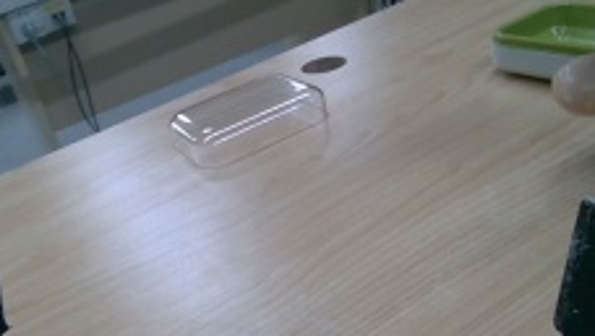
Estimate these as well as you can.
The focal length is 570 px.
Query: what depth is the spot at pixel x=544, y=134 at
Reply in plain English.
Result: From the lens, the spot at pixel x=544, y=134 is about 42.5cm away.
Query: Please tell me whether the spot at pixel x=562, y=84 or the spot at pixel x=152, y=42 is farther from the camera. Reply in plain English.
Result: As for the spot at pixel x=562, y=84 and the spot at pixel x=152, y=42, the farther away is the spot at pixel x=152, y=42.
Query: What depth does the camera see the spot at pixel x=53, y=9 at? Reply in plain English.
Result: In this image, the depth of the spot at pixel x=53, y=9 is roughly 123.8cm.
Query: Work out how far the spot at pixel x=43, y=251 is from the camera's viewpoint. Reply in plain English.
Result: Along the camera's viewing axis, the spot at pixel x=43, y=251 is 41.7cm out.
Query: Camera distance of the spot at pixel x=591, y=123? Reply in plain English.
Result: Along the camera's viewing axis, the spot at pixel x=591, y=123 is 42.8cm out.
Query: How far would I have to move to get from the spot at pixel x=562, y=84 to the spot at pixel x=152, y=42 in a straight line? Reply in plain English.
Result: The straight-line distance between the spot at pixel x=562, y=84 and the spot at pixel x=152, y=42 is 116.3cm.
